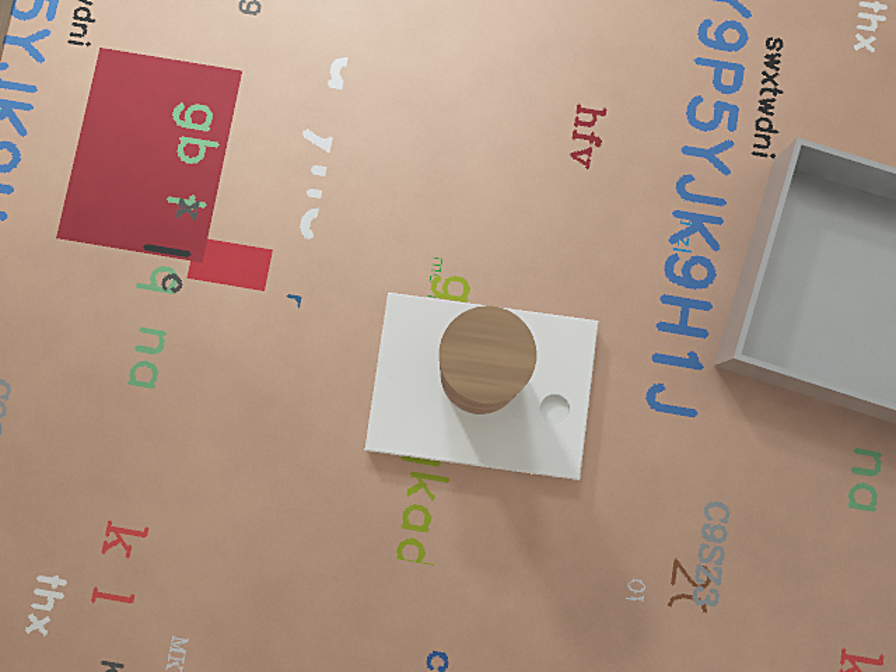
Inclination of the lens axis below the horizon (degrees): 82 degrees
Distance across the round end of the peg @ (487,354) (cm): 3 cm
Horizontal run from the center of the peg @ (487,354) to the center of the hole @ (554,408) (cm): 3 cm
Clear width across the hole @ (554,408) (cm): 1 cm
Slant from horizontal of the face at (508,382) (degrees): 0 degrees
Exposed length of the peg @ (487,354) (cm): 6 cm
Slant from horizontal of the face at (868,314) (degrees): 0 degrees
